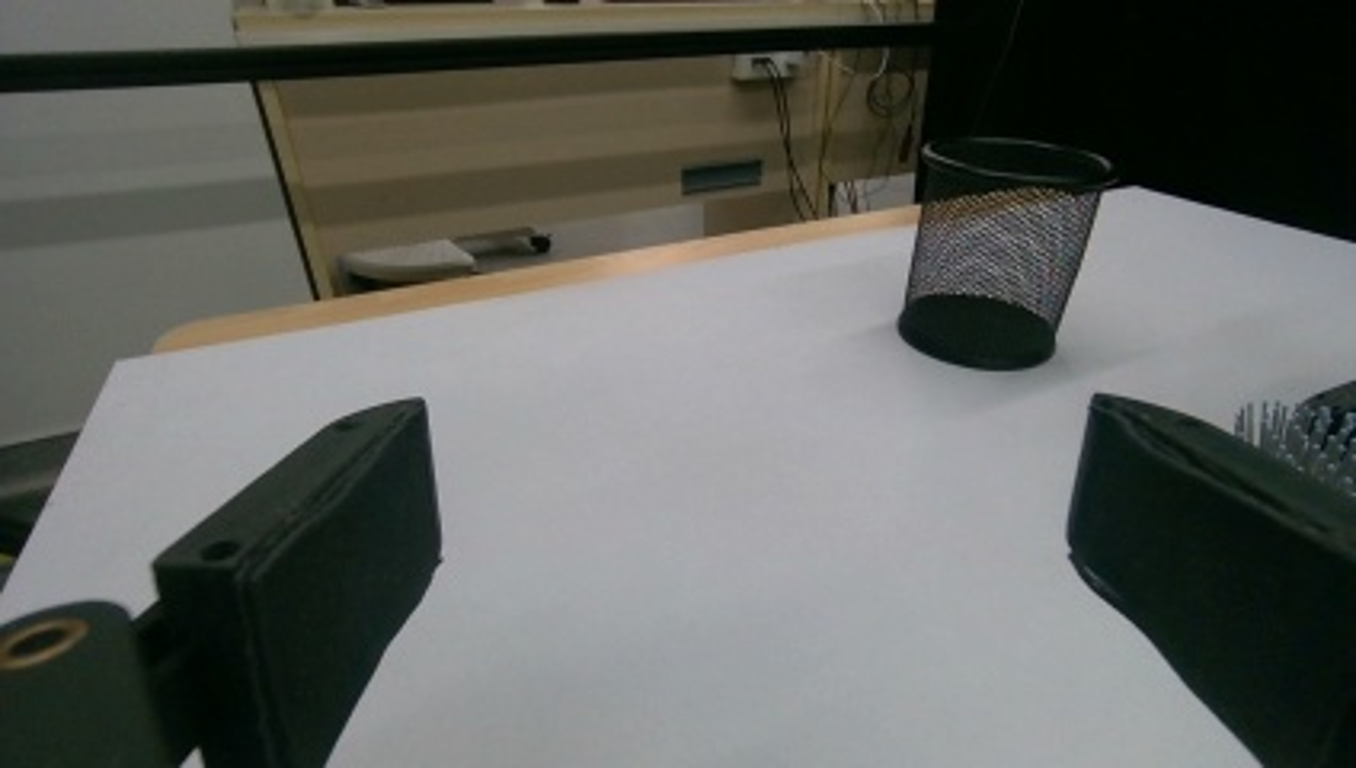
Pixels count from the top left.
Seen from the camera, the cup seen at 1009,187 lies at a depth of 31.4 cm.
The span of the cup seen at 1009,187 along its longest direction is 12.3 cm.
